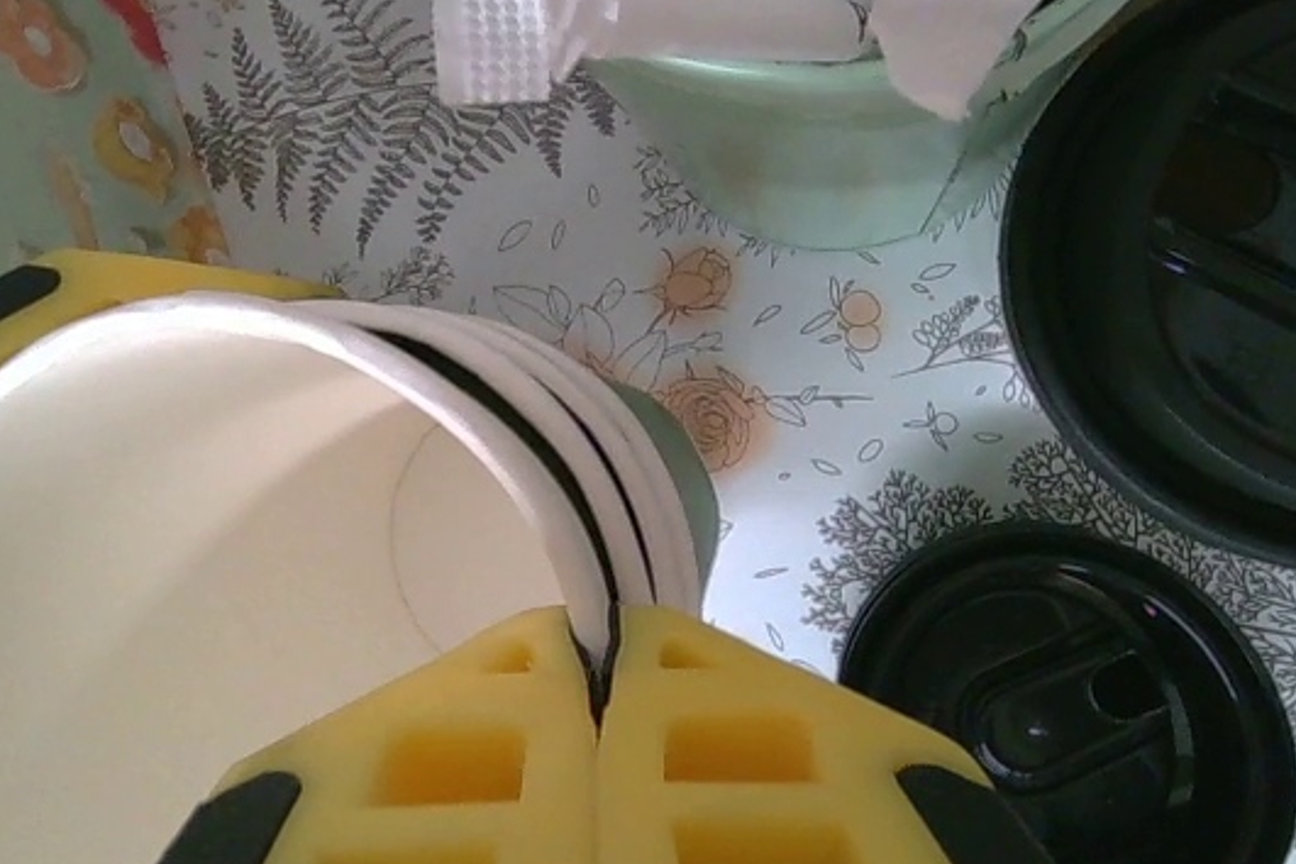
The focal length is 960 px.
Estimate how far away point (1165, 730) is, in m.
0.210
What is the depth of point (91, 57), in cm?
28.8
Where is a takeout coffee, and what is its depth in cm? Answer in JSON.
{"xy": [1224, 272], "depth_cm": 12.6}
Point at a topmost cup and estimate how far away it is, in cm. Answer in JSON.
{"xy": [162, 589], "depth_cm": 13.3}
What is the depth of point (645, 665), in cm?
7.7
